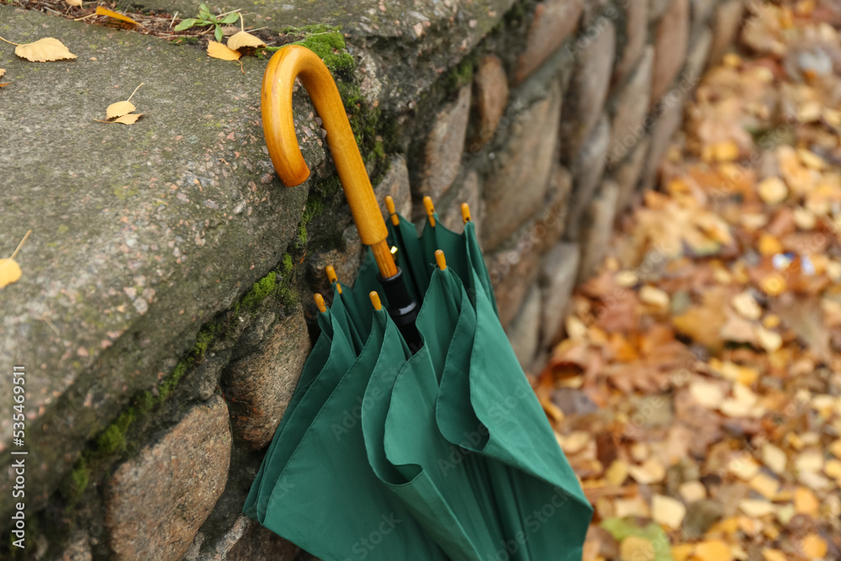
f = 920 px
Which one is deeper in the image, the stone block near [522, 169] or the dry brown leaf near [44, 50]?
The stone block.
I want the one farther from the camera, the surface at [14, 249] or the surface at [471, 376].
The surface at [471, 376].
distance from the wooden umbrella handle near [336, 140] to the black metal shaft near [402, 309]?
13.3 cm.
